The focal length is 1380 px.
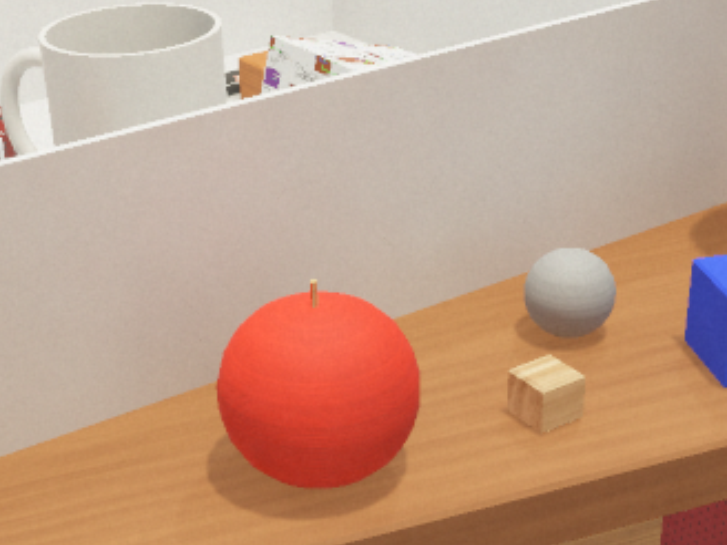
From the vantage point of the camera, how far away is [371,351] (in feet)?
1.608

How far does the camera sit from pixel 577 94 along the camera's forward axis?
25.91 inches

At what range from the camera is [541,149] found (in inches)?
25.89

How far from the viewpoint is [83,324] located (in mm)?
546

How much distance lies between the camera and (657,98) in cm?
69.0

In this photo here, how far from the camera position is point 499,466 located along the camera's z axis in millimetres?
531

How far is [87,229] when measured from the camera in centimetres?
53.2

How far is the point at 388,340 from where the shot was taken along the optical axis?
19.65 inches
